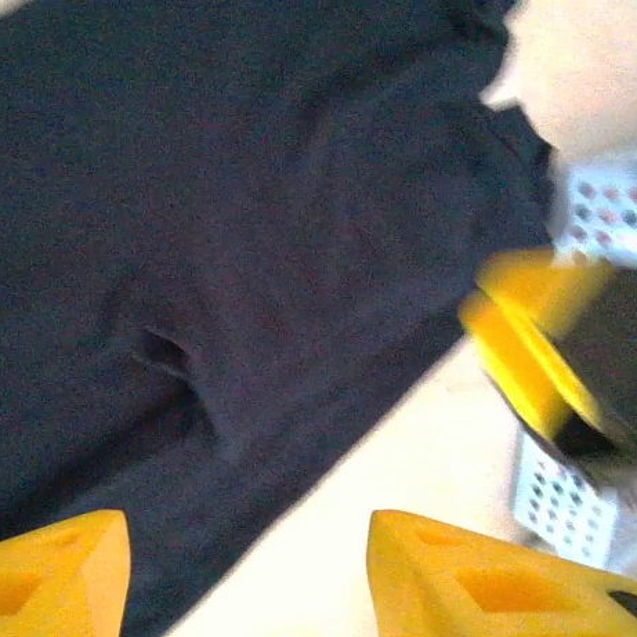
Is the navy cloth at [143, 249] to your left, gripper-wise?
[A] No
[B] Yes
[B]
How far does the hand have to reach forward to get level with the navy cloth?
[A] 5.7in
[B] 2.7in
[A]
